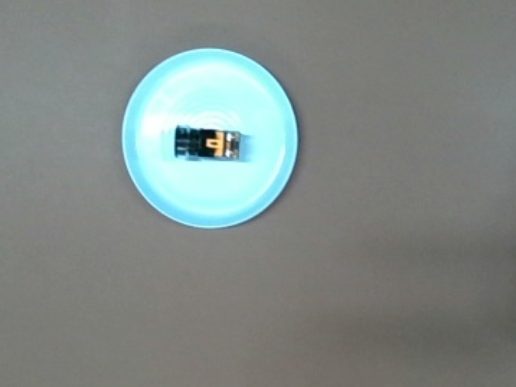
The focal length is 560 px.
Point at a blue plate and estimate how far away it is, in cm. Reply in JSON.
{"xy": [156, 186], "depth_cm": 60.6}
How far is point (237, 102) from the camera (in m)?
0.588
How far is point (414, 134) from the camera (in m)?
0.589
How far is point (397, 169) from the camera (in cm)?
59.6
